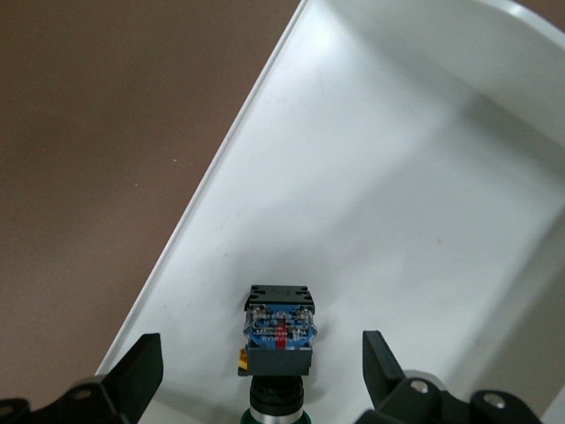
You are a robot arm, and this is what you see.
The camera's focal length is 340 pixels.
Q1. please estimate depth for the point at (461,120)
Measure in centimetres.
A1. 19.2 centimetres

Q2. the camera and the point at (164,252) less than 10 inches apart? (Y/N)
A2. Y

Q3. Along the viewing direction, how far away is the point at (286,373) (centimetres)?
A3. 17.3 centimetres

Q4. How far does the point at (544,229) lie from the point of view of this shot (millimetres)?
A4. 197 millimetres

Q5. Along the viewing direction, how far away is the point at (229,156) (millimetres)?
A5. 193 millimetres

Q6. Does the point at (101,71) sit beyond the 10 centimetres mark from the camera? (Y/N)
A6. Y

